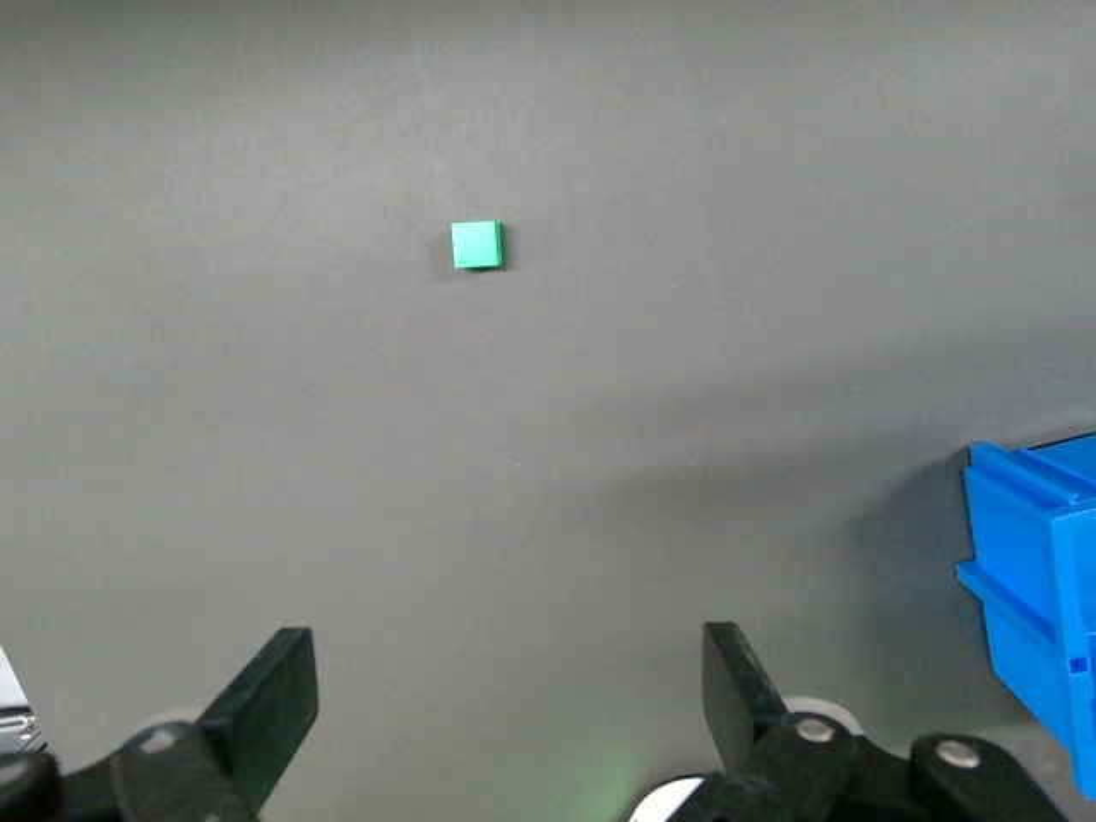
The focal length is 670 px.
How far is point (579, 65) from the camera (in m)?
0.528
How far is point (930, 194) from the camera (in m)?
0.541
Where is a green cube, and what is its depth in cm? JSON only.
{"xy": [476, 240], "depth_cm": 54.9}
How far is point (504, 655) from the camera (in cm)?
65.7
